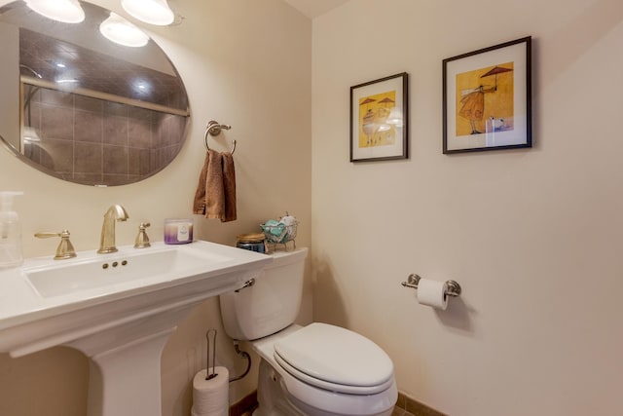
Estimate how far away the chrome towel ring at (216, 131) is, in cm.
132.4
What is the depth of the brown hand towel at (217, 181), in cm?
125.2
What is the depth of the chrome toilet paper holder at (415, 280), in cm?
131.6
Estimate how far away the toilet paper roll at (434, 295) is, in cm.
130.0
